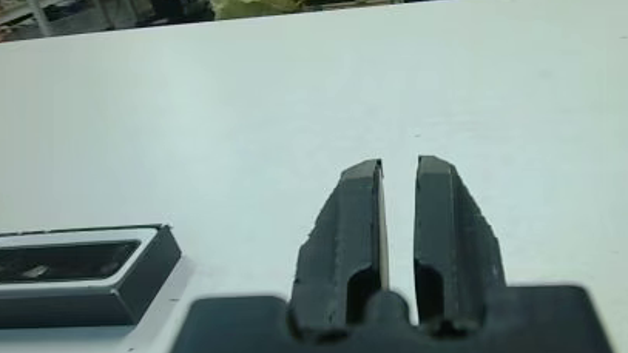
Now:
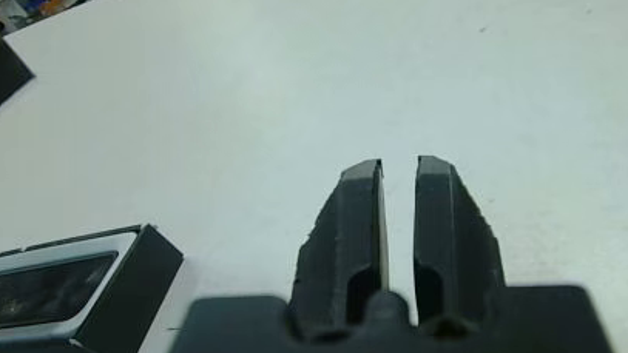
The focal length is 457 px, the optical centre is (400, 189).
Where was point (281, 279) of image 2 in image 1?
[262, 275]
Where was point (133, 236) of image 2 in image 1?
[154, 231]
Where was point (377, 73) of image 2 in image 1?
[340, 150]
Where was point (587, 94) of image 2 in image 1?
[477, 188]
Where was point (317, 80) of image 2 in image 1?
[292, 148]
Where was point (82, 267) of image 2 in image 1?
[105, 248]
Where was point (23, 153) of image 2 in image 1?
[4, 160]
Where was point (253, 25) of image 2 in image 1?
[238, 95]
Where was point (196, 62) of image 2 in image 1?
[184, 114]
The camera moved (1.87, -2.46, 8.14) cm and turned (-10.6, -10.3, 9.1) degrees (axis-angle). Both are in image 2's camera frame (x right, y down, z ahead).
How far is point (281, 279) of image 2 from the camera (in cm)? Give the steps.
In image 1: (262, 275)
Lens distortion: small
Without the rotation = (262, 275) rotated by (10.6, 10.3, -9.1) degrees = (357, 201)
Disparity in y = 201 − 279 = -78 px
Pixels from centre = 201 − 189 = 12 px
Depth = (focal length × move down − pixels from centre × move ahead) / disparity = (457 × (-2.46) − 12 × 8.14) / (-78) = (-1124.22 − 97.68) / (-78) = -1221.9 / (-78) = 15.7 cm
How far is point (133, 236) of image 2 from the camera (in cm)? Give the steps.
In image 1: (154, 231)
Lens distortion: small
Without the rotation = (154, 231) rotated by (10.6, 10.3, -9.1) degrees = (255, 176)
Disparity in x = 255 − 133 = 122 px
Pixels from centre = 255 − 400 = -145 px
Depth = (focal length × move right − pixels from centre × move ahead) / disparity = (457 × 1.87 − (-145) × 8.14) / 122 = (854.59 − (-1180.3)) / 122 = 2034.89 / 122 = 16.7 cm
